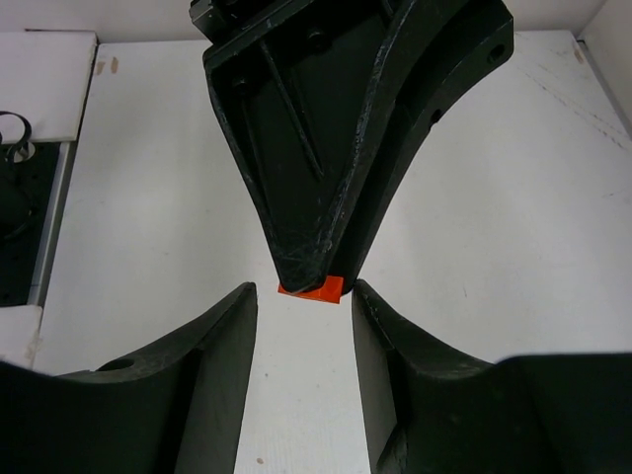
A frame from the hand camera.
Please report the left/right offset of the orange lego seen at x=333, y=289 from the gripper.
right: 10 mm
